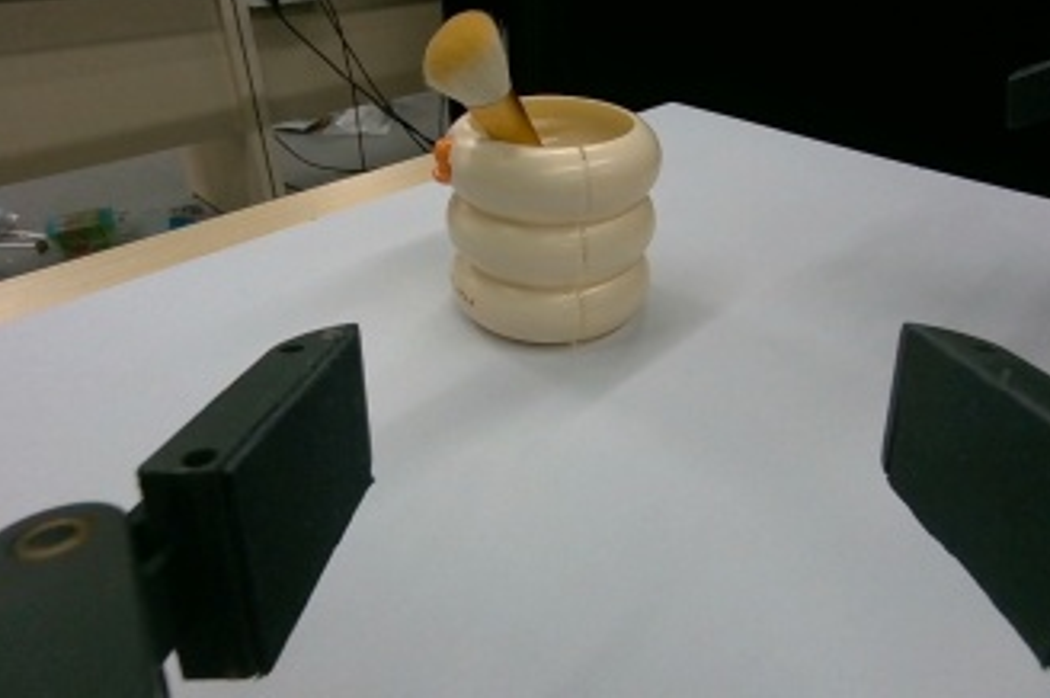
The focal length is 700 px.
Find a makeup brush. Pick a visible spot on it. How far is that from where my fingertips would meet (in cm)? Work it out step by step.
Where the fingertips would meet: pixel (632, 360), depth ≈ 11.4 cm
Makeup brush: pixel (465, 75), depth ≈ 25.9 cm
Forward = object depth - fingertip depth = 25.9 - 11.4 = 14.5 cm
Right of the fingertips ≈ -5.0 cm
Down from the fingertips ≈ -9.7 cm
Total distance = sqrt(forward^2 + right^2 + down^2) = sqrt(14.5^2 + (-5.0)^2 + (-9.7)^2) = 18.1 cm
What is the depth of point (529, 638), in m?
0.211
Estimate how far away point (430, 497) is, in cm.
25.7
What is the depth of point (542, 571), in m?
0.232
